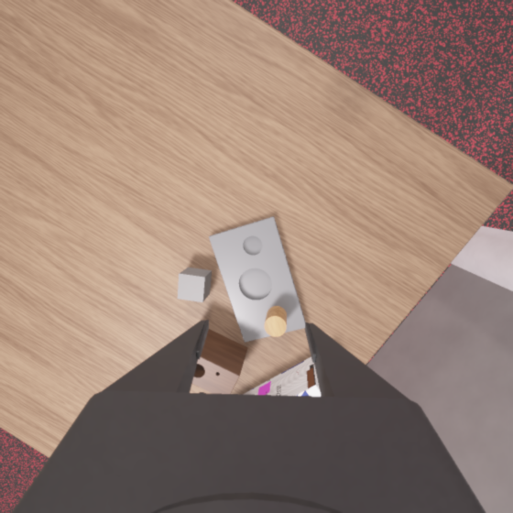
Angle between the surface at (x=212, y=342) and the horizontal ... 90 degrees
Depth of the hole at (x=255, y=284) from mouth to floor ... 0.2 inches
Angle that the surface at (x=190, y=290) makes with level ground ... 0 degrees
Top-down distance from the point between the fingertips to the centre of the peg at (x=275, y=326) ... 2.7 inches
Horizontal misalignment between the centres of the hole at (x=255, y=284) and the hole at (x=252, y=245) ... 1.7 inches
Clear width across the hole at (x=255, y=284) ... 1.5 inches
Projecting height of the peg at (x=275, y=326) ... 1.1 inches
